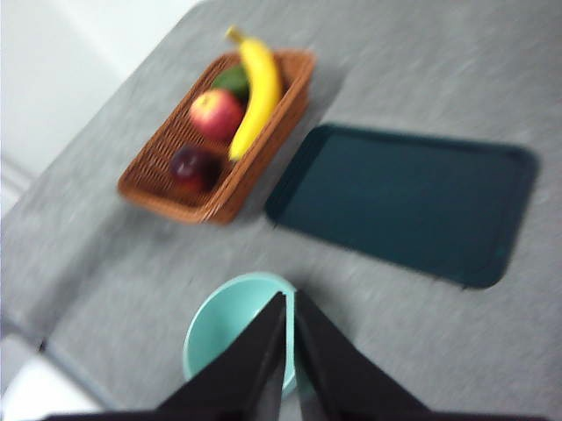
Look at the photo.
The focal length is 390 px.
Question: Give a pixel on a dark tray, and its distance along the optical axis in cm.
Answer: x=409, y=201, 42.0cm

